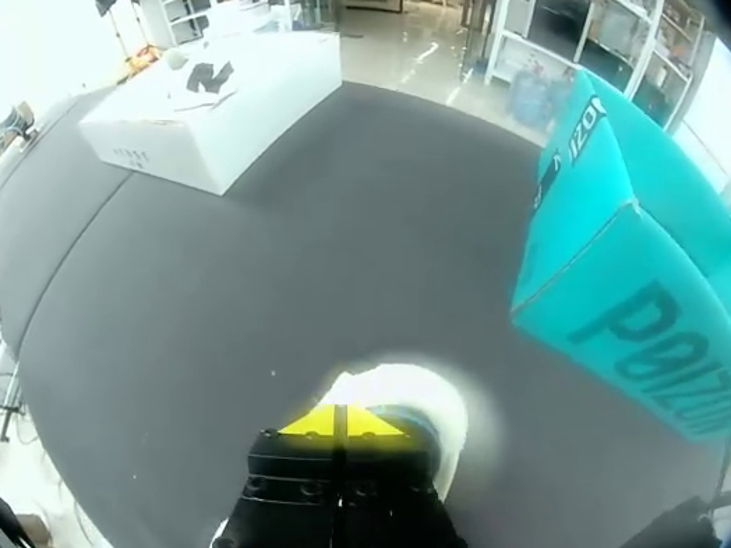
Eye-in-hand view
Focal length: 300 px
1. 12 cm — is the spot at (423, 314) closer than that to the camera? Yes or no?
No
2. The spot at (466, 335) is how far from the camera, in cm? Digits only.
22.6
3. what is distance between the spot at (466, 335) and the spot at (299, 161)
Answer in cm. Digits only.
25.5
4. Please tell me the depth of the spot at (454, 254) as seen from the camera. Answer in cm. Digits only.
26.1
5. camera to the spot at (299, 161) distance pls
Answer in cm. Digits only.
31.7
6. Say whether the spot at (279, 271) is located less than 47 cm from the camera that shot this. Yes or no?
Yes
